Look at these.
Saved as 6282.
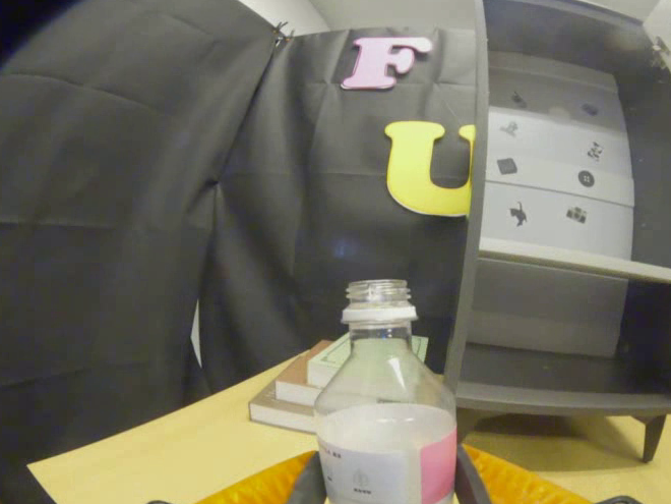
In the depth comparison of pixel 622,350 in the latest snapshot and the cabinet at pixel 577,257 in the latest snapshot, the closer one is the cabinet at pixel 577,257 in the latest snapshot.
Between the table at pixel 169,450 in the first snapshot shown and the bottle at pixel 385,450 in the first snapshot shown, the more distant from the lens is the table.
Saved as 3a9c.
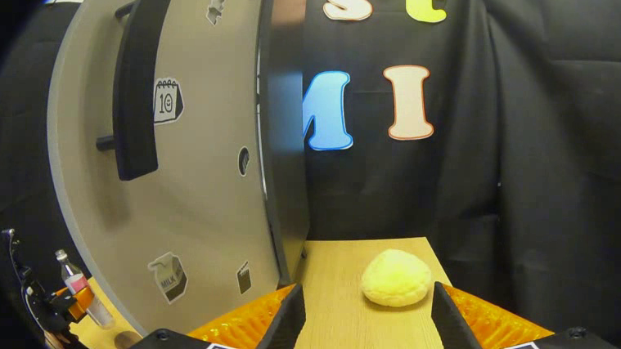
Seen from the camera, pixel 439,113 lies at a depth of 73 cm.
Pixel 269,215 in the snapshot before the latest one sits 101 cm from the camera.
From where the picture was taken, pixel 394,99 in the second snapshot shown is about 75 cm away.
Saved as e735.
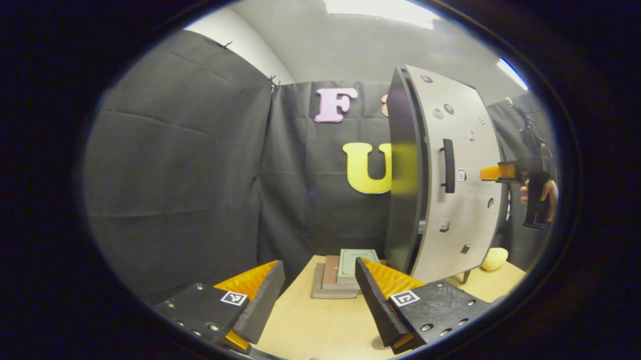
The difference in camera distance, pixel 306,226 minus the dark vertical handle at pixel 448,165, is 69 cm.
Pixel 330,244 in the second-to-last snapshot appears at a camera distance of 82 cm.
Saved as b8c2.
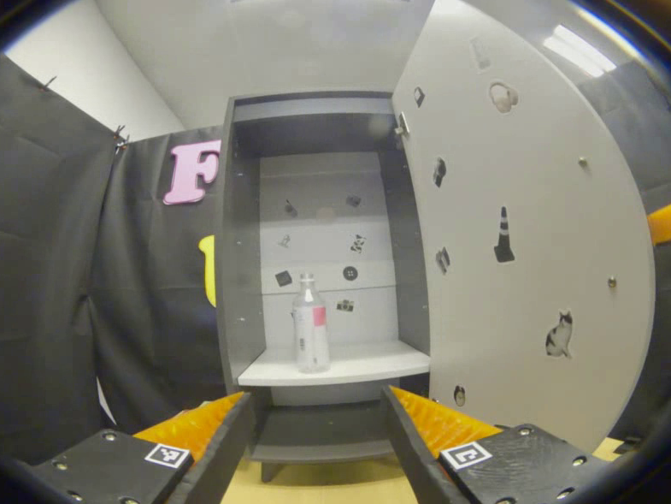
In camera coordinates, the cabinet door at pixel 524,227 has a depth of 23 cm.
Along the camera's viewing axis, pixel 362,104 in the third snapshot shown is 100 cm out.
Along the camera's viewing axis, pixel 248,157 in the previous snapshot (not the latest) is 92 cm out.
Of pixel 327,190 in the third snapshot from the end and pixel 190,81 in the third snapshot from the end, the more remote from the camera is pixel 327,190 in the third snapshot from the end.
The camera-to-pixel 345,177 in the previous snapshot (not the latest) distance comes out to 94 cm.
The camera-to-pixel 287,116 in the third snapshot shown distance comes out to 106 cm.
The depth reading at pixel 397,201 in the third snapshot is 63 cm.
